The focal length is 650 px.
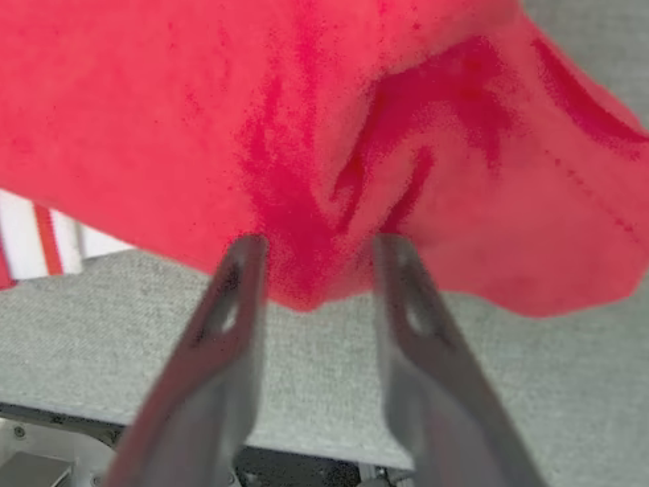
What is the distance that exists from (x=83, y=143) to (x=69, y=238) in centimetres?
3.0

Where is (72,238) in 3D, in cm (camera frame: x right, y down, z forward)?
(-5.9, -0.1, 15.0)

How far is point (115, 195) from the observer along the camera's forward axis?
0.131 m

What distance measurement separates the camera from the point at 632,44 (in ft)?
0.418

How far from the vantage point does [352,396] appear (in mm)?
170

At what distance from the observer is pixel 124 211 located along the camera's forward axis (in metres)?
0.132

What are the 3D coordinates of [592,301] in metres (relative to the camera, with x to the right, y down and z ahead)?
(0.053, 0.011, 0.130)

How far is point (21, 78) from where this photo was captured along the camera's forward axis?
126 millimetres

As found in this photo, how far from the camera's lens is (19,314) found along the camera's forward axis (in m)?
0.179

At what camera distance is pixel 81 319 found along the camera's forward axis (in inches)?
6.90

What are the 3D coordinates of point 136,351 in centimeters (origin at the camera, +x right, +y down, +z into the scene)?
(-5.1, 2.9, 17.6)

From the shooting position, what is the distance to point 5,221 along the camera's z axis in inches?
5.73

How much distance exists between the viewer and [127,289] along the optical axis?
0.550ft
